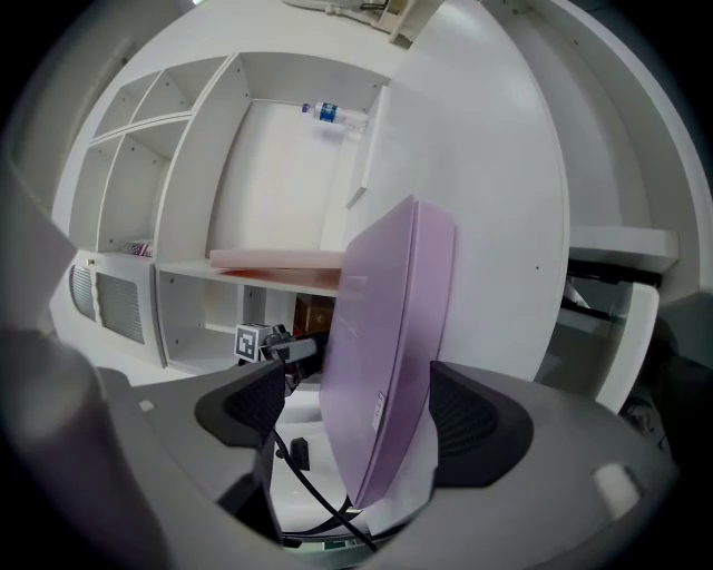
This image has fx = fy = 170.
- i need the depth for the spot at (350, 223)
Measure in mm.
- It's about 517 mm away.
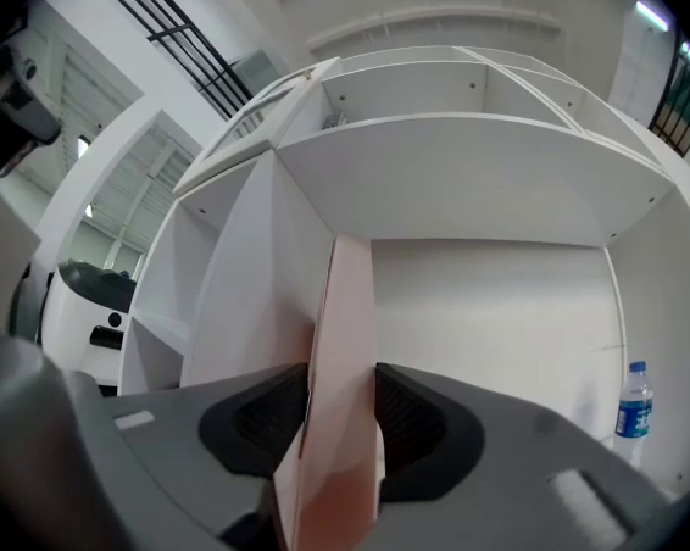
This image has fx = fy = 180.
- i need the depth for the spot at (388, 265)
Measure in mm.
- It's about 392 mm away.
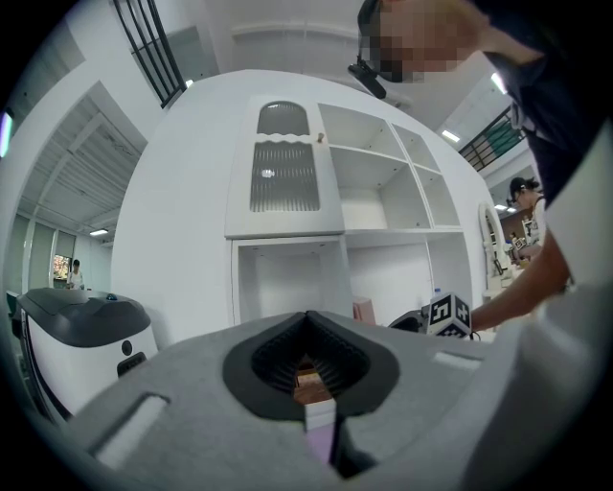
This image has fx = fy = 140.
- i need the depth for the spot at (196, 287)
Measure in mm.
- It's about 519 mm away.
